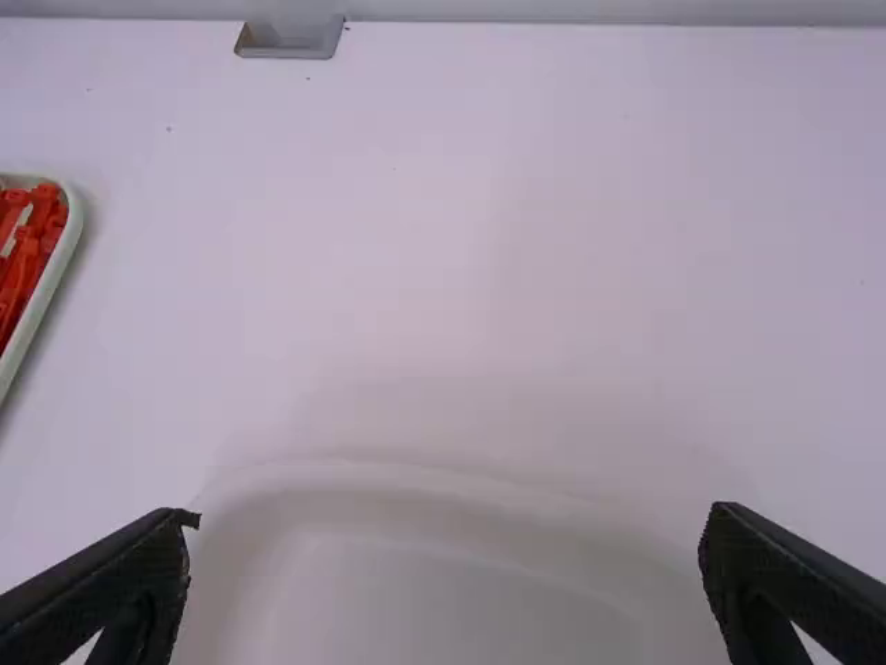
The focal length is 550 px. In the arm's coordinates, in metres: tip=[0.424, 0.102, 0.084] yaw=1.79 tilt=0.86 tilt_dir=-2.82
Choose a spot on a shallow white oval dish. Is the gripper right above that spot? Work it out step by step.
Shallow white oval dish: pixel (327, 561)
Spot straight below the gripper: (489, 555)
Offset right in the image ≈ -0.062 m
Offset up in the image ≈ -0.002 m
Image right, in the arm's axes = (cos(yaw), sin(yaw)) = (cos(1.79), sin(1.79)) = (-0.217, 0.976)
Image up, in the arm's axes = (-sin(yaw), cos(yaw)) = (-0.976, -0.217)
Move = offset right * image right + offset up * image up = -0.062 * (-0.217, 0.976) + (-0.002) * (-0.976, -0.217) = (0.015, -0.060) m
Goal = tip + move = (0.424, 0.102) + (0.015, -0.060) = (0.439, 0.042) m
Distance to move = sqrt(0.015^2 + (-0.060)^2) = 0.062 m
Lined up (within 0.02 m)? 0.062 >= 0.02, so no
